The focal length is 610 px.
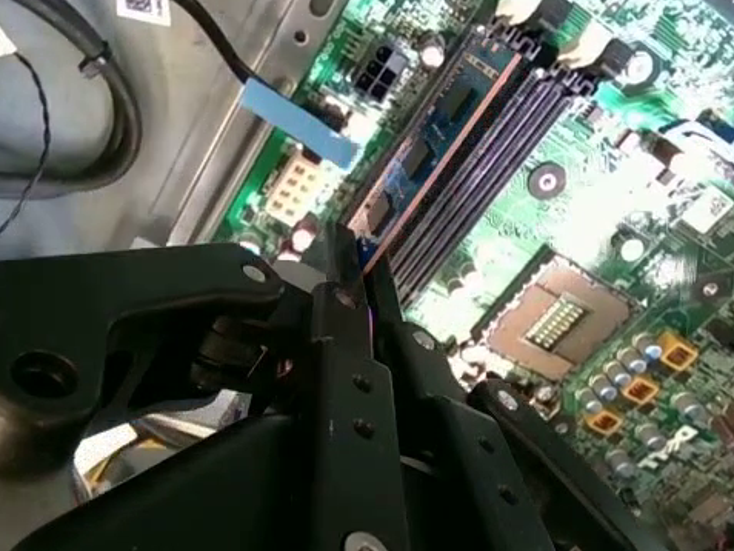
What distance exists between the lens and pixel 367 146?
17.9 centimetres

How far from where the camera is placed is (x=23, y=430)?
0.200 ft

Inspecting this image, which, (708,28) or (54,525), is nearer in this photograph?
(54,525)

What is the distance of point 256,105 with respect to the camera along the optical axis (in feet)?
0.53

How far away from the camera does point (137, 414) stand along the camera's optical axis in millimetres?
96

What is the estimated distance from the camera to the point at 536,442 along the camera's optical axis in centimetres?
11.0

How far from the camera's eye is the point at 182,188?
200mm

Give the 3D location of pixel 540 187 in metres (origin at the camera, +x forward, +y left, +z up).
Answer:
(0.194, -0.054, 0.028)

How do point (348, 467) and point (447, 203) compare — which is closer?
point (348, 467)

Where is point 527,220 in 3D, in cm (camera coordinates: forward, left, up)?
(20.0, -5.1, 1.8)

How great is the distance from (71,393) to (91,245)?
15.6cm

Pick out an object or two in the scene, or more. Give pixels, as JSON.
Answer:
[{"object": "ram", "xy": [437, 131]}]

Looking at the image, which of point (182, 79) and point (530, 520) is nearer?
point (530, 520)

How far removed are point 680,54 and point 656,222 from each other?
5.2 centimetres

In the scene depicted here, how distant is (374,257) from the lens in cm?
14.7

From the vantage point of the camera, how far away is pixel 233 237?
192mm

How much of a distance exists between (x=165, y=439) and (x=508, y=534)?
190 mm

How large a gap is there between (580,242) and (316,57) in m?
0.10
